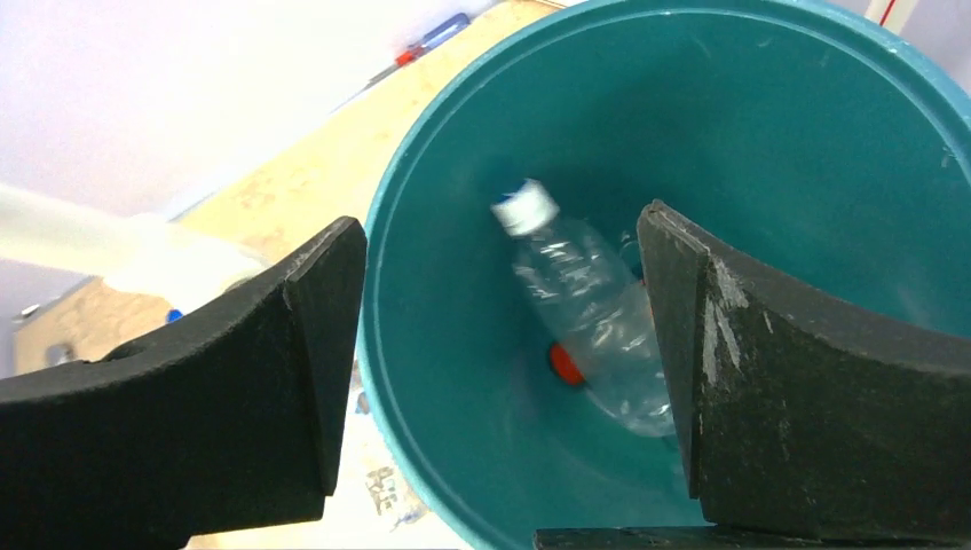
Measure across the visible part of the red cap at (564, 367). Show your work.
True size ≈ 3.1 cm
Edges: (551, 347), (576, 384)
Size in pixels = √((576 - 551)² + (384 - 347)²) = 45 px
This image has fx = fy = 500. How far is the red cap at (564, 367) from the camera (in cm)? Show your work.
Depth = focal length × true size / size in pixels = 500 × 3.1 / 45 = 34.4 cm
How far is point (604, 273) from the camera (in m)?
0.291
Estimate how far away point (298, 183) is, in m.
0.564
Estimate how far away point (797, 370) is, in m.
0.069
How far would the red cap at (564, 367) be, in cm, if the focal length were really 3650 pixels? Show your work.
Depth = focal length × true size / size in pixels = 3650 × 3.1 / 45 = 251.4 cm
